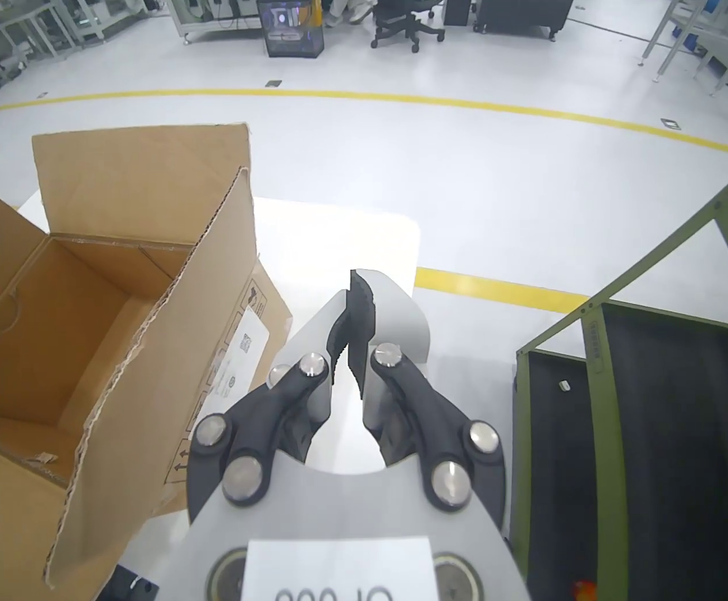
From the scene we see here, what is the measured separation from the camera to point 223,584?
4.6cm

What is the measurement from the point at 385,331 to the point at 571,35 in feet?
12.57

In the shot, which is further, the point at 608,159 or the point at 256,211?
the point at 608,159

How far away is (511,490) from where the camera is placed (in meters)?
0.82

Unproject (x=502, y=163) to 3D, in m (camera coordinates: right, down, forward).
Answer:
(0.740, -0.733, 1.477)

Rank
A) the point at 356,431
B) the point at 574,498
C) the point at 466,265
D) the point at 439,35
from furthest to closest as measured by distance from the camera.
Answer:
the point at 439,35 → the point at 466,265 → the point at 574,498 → the point at 356,431

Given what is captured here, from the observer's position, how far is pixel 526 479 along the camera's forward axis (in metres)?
0.74

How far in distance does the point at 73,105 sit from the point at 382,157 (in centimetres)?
267.7

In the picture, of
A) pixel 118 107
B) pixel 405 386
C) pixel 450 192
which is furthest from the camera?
pixel 118 107

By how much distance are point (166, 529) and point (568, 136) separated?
2.30 meters

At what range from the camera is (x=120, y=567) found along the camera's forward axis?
0.881ft

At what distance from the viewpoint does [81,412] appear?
36.3 cm

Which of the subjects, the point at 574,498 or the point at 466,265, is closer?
the point at 574,498

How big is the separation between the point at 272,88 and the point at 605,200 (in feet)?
7.22

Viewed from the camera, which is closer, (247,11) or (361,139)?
(361,139)

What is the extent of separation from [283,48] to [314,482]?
3105 mm

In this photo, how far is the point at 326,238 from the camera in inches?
18.02

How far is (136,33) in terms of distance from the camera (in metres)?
2.65

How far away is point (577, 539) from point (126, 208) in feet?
3.72

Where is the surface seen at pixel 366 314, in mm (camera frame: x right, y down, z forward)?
(0, 6, 109)

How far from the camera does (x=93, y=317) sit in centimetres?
39.8

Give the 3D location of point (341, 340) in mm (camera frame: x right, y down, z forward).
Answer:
(-10, 17, 112)

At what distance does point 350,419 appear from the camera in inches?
13.25
